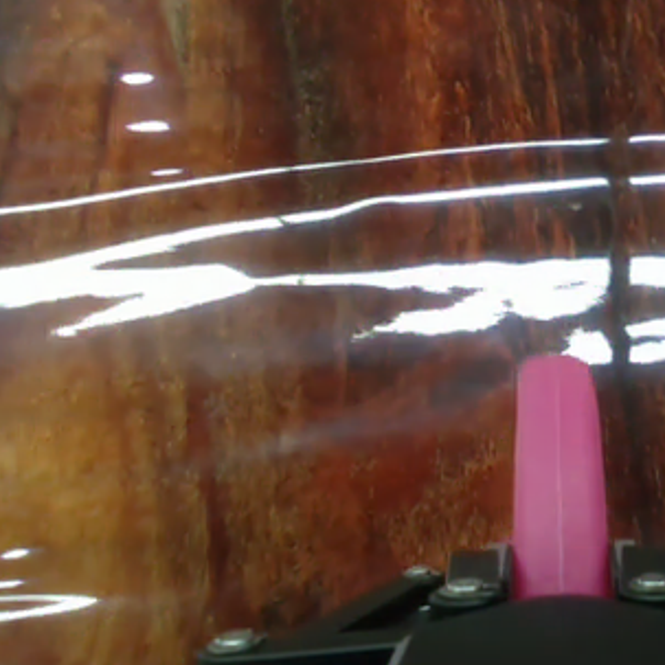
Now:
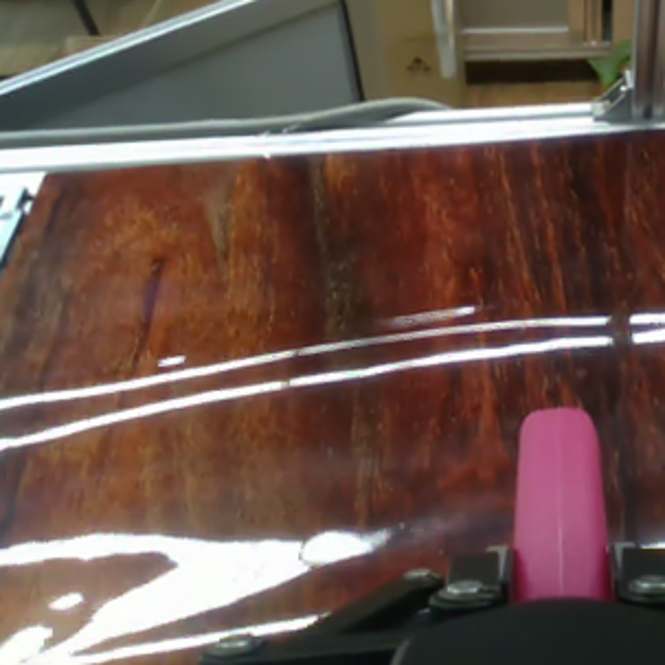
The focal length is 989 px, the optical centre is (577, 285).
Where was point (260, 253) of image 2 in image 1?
[223, 57]
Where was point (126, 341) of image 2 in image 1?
[82, 156]
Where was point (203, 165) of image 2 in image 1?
out of view
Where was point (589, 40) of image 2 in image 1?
out of view
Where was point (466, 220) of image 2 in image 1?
[451, 23]
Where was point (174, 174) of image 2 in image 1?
out of view
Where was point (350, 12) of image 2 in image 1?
out of view
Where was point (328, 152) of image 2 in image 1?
out of view
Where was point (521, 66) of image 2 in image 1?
out of view
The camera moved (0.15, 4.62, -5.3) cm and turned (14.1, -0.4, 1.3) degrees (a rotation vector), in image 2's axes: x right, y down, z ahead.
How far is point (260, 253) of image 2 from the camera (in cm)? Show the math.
Match in image 1: (223, 57)
Lens distortion: small
Without the rotation = (223, 57) rotated by (-14.1, 0.4, -1.3) degrees = (237, 312)
Shift in y = 312 - 253 = 59 px
Pixels from centre = 312 - 285 = 27 px
Depth = (focal length * move down - pixels from centre * move ahead) / shift = (989 * 4.62 - 27 * (-5.3)) / 59 = (4569.18 - (-143.1)) / 59 = 4712.28 / 59 = 79.9 cm
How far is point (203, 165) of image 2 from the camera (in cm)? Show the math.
Match in image 1: out of view, so can't triangulate
Depth: about 86.6 cm
